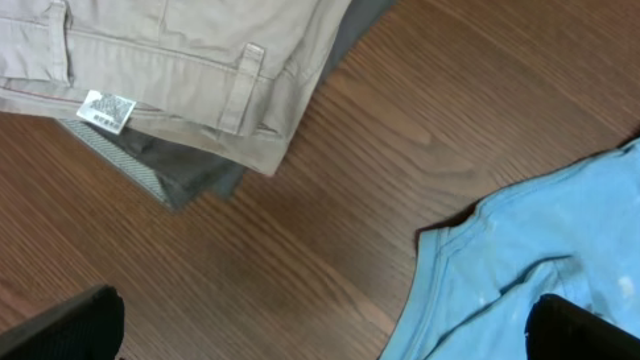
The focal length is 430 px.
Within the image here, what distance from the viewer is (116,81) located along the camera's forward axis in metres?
0.283

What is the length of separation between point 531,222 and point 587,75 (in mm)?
121

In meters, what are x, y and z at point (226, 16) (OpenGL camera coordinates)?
(-0.058, 0.102, -0.263)

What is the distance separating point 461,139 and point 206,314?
0.742 feet

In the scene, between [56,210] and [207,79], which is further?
[56,210]

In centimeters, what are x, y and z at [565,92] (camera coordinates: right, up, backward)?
(18.6, 6.6, -31.6)

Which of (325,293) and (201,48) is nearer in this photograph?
(201,48)

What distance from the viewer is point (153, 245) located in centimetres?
32.0

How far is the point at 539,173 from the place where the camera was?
0.312 meters

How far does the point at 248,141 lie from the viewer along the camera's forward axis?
0.932ft

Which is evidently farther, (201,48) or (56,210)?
(56,210)

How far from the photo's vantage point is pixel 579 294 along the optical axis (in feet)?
0.994

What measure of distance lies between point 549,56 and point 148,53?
11.41 inches

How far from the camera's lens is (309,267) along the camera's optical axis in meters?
0.314

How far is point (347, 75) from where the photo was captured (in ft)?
1.064

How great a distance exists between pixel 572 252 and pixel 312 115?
214mm

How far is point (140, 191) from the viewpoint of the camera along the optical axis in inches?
12.73

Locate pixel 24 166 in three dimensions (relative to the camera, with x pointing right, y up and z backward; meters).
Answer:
(-0.225, 0.010, -0.329)

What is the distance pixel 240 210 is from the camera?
1.048 feet

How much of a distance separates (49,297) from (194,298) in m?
0.108

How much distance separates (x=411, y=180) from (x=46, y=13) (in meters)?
0.273

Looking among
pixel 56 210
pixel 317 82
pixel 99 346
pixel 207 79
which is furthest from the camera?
pixel 56 210

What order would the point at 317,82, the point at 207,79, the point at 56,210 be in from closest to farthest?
the point at 207,79 → the point at 317,82 → the point at 56,210
